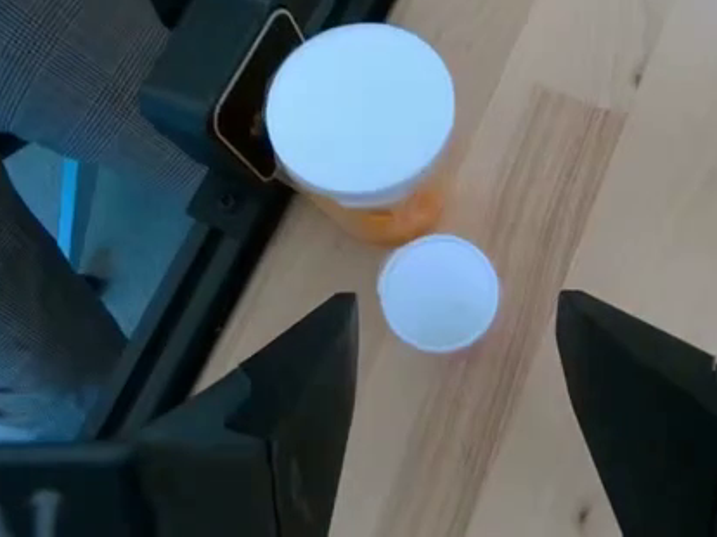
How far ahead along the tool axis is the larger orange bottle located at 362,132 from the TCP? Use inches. Looks like 1.4 in.
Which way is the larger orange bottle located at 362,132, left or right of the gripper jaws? I'm going with left.
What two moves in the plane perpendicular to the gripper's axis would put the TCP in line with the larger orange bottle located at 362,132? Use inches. The in-plane displacement from the gripper axis to the larger orange bottle located at 362,132 amounts to 0.9 in left and 1.1 in up.
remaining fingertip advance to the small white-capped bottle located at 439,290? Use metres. The small white-capped bottle located at 439,290 is 0.016 m ahead.
